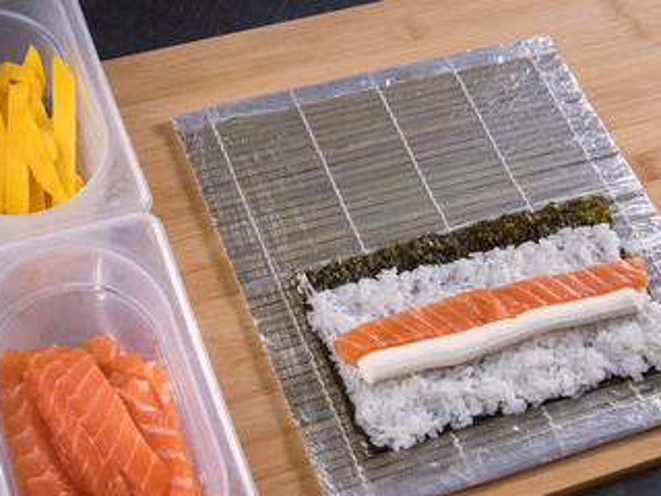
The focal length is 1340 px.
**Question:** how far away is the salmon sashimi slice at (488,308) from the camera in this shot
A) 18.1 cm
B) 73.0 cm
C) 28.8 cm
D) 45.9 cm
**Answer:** B

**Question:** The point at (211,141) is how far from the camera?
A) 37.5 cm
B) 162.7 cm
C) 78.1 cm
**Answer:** C

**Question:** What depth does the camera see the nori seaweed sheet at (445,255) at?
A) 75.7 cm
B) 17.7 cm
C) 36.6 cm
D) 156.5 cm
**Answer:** A

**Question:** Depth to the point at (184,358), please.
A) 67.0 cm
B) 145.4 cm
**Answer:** A

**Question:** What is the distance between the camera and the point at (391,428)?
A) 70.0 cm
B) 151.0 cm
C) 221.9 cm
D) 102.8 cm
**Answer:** A

